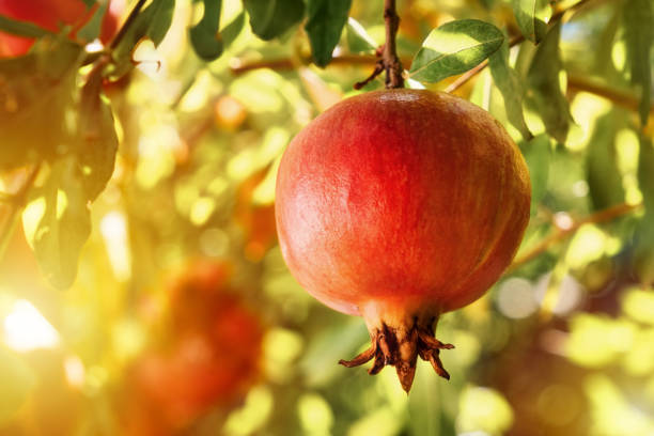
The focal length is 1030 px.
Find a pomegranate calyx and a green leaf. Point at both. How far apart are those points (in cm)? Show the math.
Pomegranate calyx: at (402, 351), depth ≈ 36.9 cm
Green leaf: at (95, 137), depth ≈ 38.8 cm
Gap across the image ≈ 13.9 cm
Depth gap = 38.8 - 36.9 = 1.9 cm
Straight-line distance = √(gap across the image² + depth gap²) = √(13.9² + 1.9²) = 14.0 cm
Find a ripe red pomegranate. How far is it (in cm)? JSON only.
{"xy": [402, 215], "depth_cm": 34.2}
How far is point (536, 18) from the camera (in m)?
0.367
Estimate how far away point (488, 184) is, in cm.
34.9
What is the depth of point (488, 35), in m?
0.374
